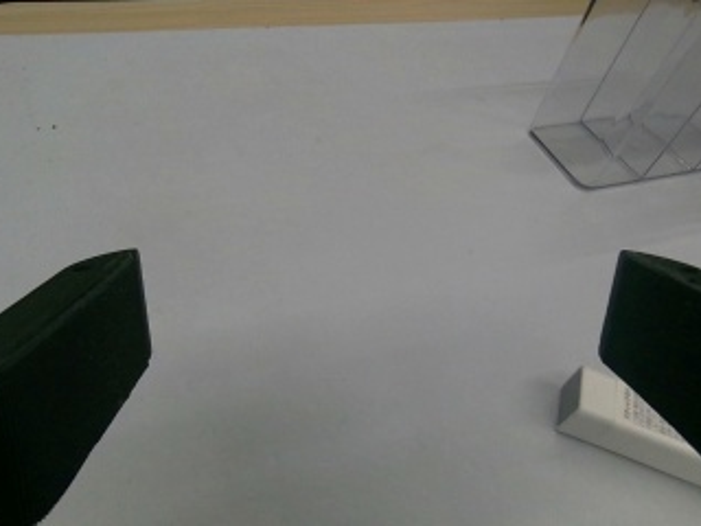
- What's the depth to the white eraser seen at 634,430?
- That's 16 cm.
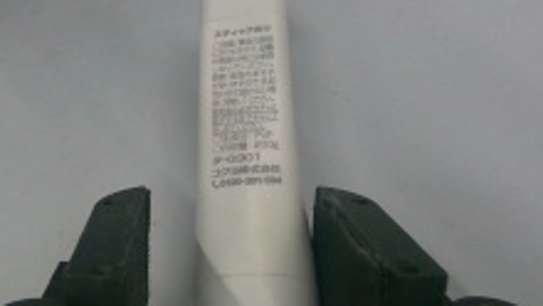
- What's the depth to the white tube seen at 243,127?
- That's 11 cm.
